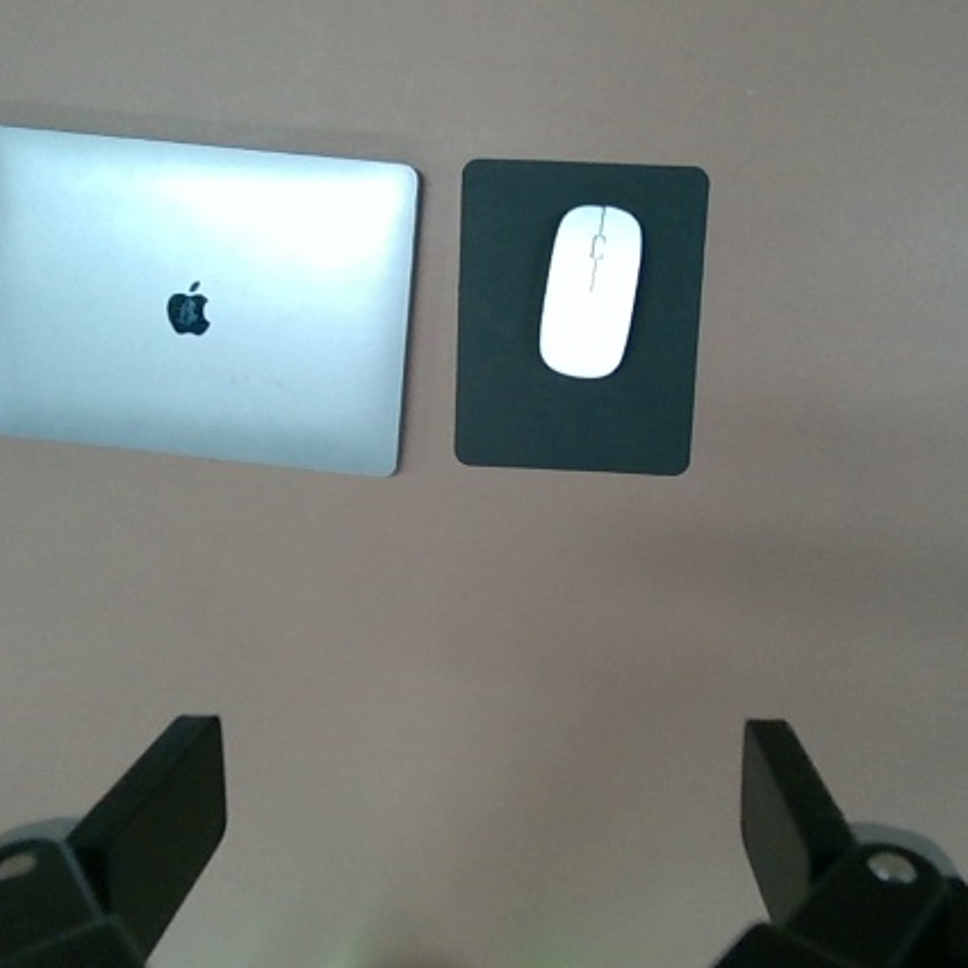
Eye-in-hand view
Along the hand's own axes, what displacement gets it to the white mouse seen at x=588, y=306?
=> 0.043 m right, then 0.107 m up, then 0.432 m forward
